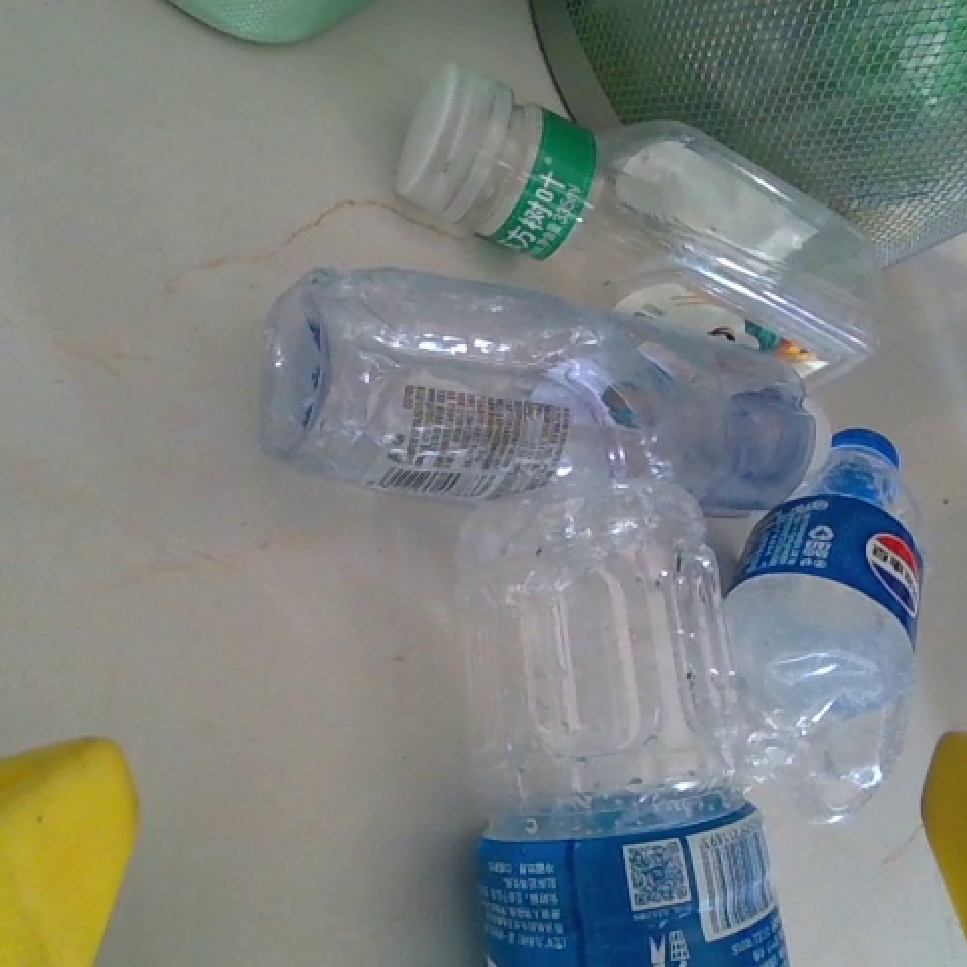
If the camera were rotated 180 degrees about its viewing axis, would the green bottle @ <277, 29> appear to the right of the gripper?
yes
If a finger tracing straight across the picture must touch the blue-labelled bottle @ <621, 847> before the green bottle @ <277, 29>, does it start from the right or left?
right
